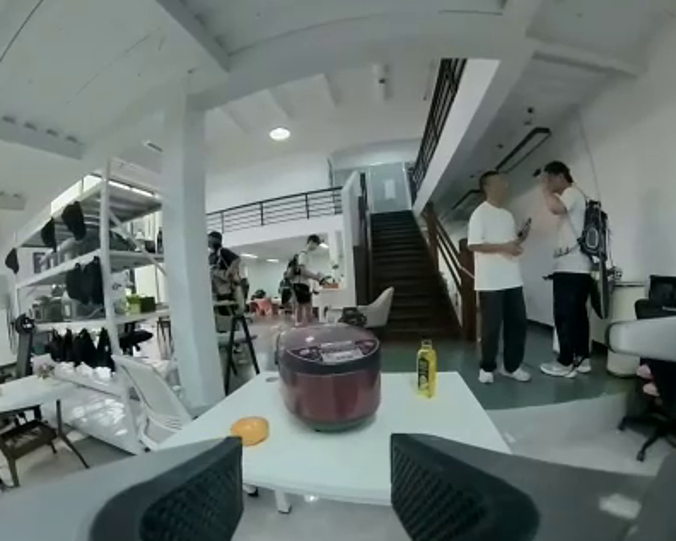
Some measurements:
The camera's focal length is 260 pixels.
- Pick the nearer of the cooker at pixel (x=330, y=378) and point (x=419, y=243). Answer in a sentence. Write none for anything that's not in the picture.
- The cooker at pixel (x=330, y=378) is the nearer one.
